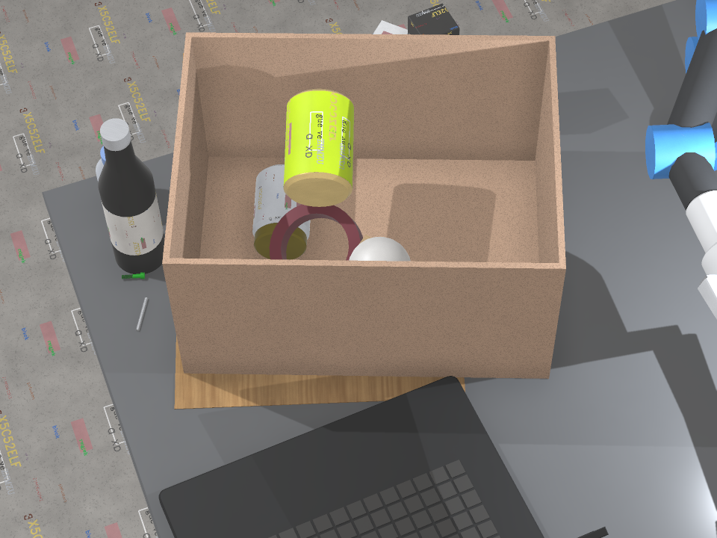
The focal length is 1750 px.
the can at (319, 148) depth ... 1.86 meters.
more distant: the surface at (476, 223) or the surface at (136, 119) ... The surface at (136, 119).
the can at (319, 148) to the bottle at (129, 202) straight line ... 0.21 meters.
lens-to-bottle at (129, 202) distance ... 1.88 meters.
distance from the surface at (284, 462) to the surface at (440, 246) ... 0.33 meters.
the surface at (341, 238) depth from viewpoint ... 2.02 meters.
